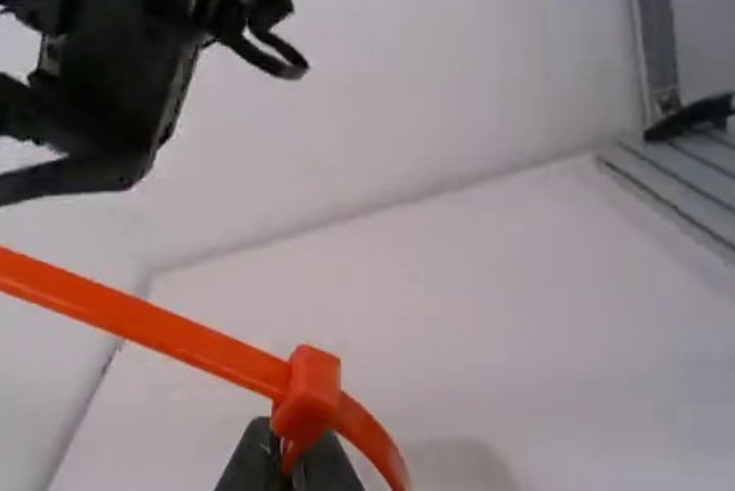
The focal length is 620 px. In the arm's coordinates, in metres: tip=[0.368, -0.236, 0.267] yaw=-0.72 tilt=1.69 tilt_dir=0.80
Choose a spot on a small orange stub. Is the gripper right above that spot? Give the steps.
Small orange stub: pixel (308, 405)
Going straight down, the gripper lands at: (288, 442)
Offset right in the image: about 0.008 m
Offset up in the image: about -0.010 m, after correcting for the viewing angle (in raw pixels, the point is above the landing spot)
Image right, in the arm's axes = (cos(yaw), sin(yaw)) = (cos(-0.72), sin(-0.72)) = (0.752, -0.659)
Image up, in the arm's axes = (-sin(yaw), cos(yaw)) = (0.659, 0.752)
Move = offset right * image right + offset up * image up = 0.008 * (0.752, -0.659) + (-0.010) * (0.659, 0.752) = (-0.001, -0.013) m
New position = tip + move = (0.368, -0.236) + (-0.001, -0.013) = (0.367, -0.249) m
Length of the move = sqrt((-0.001)^2 + (-0.013)^2) = 0.013 m
Lined up (within 0.02 m)? 0.013 < 0.02, so yes
